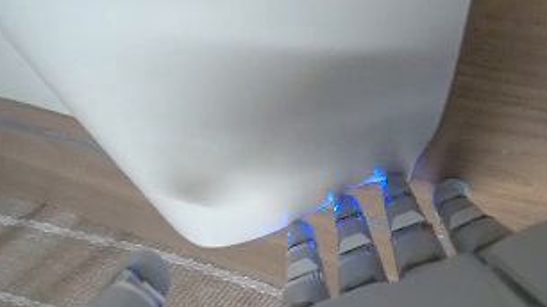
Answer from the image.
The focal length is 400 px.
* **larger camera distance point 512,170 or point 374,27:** point 512,170
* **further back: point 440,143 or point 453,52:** point 440,143
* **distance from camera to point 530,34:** 3.9in
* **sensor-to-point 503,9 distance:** 3.8in
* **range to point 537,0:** 3.6in
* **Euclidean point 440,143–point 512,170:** 1.1in
